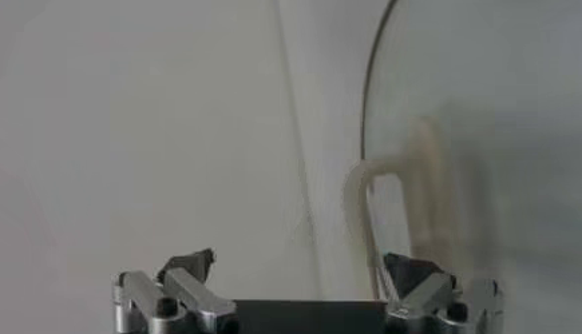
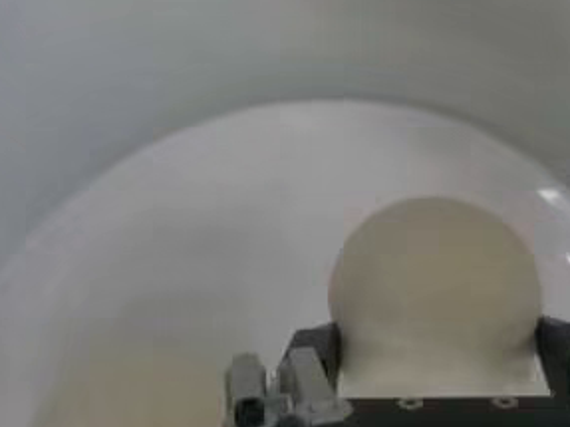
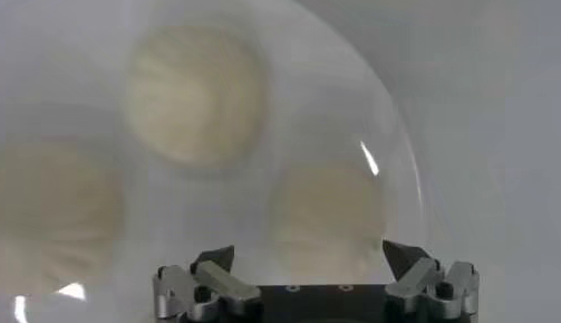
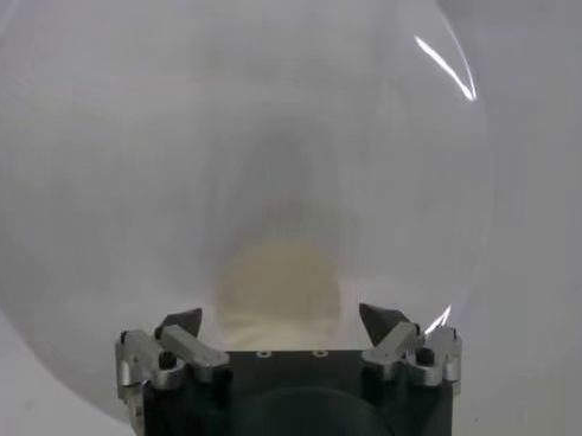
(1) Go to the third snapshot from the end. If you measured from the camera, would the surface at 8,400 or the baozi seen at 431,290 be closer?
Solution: baozi seen at 431,290
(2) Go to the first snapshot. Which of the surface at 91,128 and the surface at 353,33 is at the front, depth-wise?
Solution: surface at 353,33
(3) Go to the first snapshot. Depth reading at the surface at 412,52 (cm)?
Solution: 26.7
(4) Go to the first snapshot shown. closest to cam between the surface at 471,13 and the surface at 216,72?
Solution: surface at 471,13
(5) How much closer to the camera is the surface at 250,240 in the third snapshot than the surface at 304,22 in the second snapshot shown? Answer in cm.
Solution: 3.7
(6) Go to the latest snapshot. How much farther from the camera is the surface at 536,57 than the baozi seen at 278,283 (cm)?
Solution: 5.6
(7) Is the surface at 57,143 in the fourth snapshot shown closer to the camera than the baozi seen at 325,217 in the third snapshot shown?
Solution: yep
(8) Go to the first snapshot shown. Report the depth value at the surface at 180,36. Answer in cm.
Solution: 55.7
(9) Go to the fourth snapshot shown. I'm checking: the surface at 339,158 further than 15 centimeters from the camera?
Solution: yep
